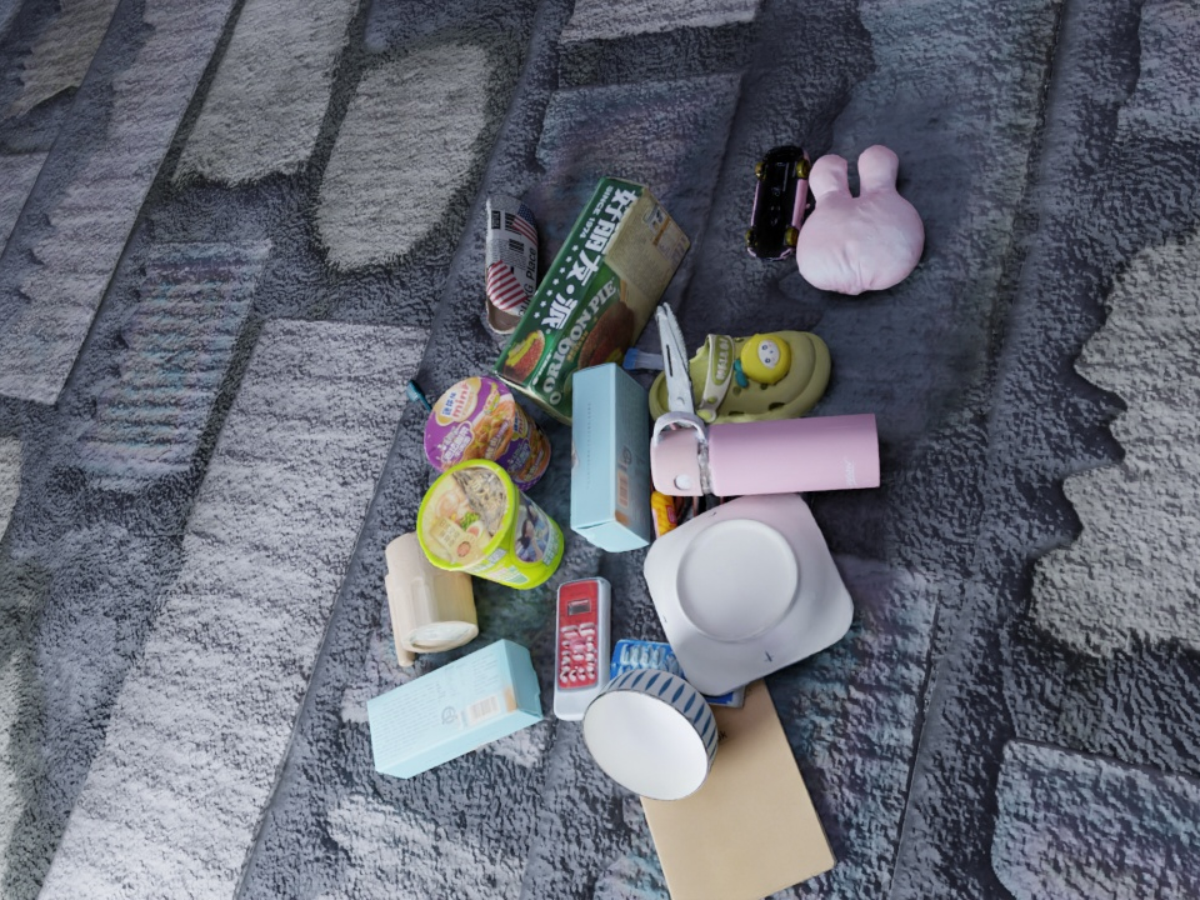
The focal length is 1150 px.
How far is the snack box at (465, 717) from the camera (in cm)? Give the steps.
Opposite edges: (371, 747), (536, 672)
Real size parallel to the image plane ~ 17.7 cm
Size in the image = sqrt((536 - 371)**2 + (747 - 672)**2) = 181 px
Depth = focal length * real size / size in the image = 1150 * 17.7 / 181 = 112.5 cm
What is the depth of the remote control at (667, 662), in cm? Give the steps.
Opposite edges: (612, 657), (744, 690)
Real size parallel to the image plane ~ 12.2 cm
Size in the image = sqrt((744 - 612)**2 + (690 - 657)**2) = 136 px
Depth = focal length * real size / size in the image = 1150 * 12.2 / 136 = 103.2 cm
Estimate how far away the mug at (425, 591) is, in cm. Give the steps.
Opposite edges: (414, 532), (434, 652)
Real size parallel to the image plane ~ 12.6 cm
Size in the image = sqrt((434 - 414)**2 + (652 - 532)**2) = 122 px
Depth = focal length * real size / size in the image = 1150 * 12.6 / 122 = 118.8 cm
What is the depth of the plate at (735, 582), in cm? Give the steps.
Opposite edges: (661, 627), (830, 551)
Real size parallel to the image plane ~ 16.1 cm
Size in the image = sqrt((830 - 661)**2 + (627 - 551)**2) = 185 px
Depth = focal length * real size / size in the image = 1150 * 16.1 / 185 = 100.1 cm
